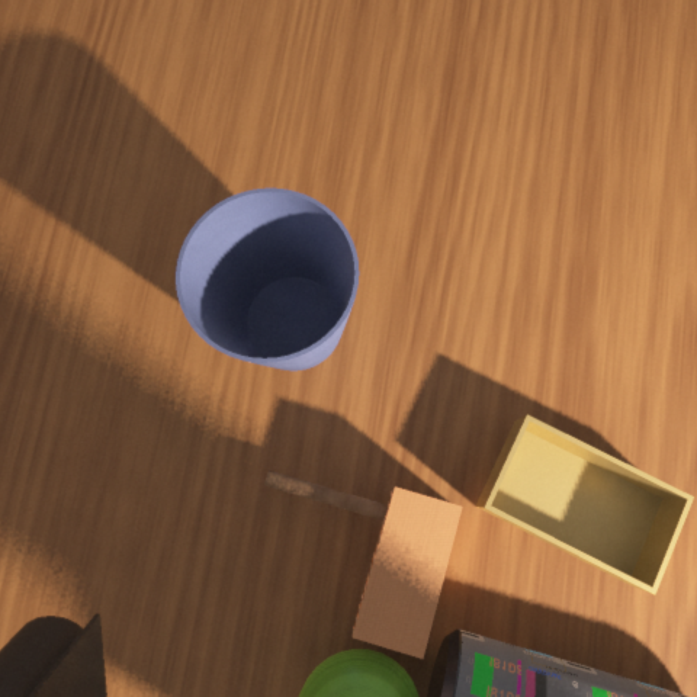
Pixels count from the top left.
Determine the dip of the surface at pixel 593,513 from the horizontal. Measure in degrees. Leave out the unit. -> 0
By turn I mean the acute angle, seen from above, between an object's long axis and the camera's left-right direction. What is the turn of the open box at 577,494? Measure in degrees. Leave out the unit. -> 27
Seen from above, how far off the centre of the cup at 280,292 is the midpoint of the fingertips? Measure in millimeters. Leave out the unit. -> 124
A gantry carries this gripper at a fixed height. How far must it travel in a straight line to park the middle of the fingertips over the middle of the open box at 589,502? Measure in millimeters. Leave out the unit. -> 94
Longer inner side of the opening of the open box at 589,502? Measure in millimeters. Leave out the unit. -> 81
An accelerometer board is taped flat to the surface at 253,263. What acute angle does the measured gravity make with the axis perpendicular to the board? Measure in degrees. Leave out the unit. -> 82
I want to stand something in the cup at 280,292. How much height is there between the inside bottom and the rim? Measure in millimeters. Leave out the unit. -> 82
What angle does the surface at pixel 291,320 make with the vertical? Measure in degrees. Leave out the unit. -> 90
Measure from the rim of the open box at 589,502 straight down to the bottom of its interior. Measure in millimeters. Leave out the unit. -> 29
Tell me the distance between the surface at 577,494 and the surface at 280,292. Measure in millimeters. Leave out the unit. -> 186
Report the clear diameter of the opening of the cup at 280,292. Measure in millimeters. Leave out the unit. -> 71
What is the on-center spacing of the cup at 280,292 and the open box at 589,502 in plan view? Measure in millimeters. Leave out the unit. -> 171
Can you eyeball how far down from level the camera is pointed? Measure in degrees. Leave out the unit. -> 78
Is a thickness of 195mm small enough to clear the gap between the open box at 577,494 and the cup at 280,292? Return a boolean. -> False
